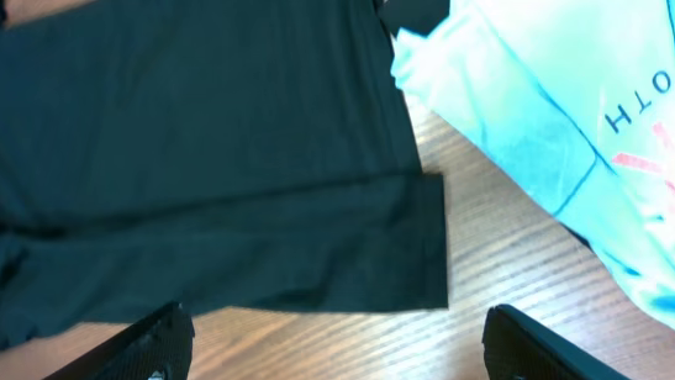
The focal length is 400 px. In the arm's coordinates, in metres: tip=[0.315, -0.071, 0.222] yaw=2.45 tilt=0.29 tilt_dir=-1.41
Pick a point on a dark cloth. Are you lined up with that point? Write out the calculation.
Dark cloth: pixel (183, 162)
Going straight down, the gripper lands at: (403, 156)
Error right in the image ≈ -0.197 m
Error up in the image ≈ -0.015 m
Image right, in the arm's axes = (cos(yaw), sin(yaw)) = (cos(2.45), sin(2.45)) = (-0.770, 0.638)
Image up, in the arm's axes = (-sin(yaw), cos(yaw)) = (-0.638, -0.770)
Move = error right * image right + error up * image up = -0.197 * (-0.770, 0.638) + (-0.015) * (-0.638, -0.770) = (0.161, -0.114) m
Goal = tip + move = (0.315, -0.071) + (0.161, -0.114) = (0.476, -0.185) m
Distance to move = sqrt(0.161^2 + (-0.114)^2) = 0.197 m
Lined up (within 0.02 m)? 0.197 >= 0.02, so no
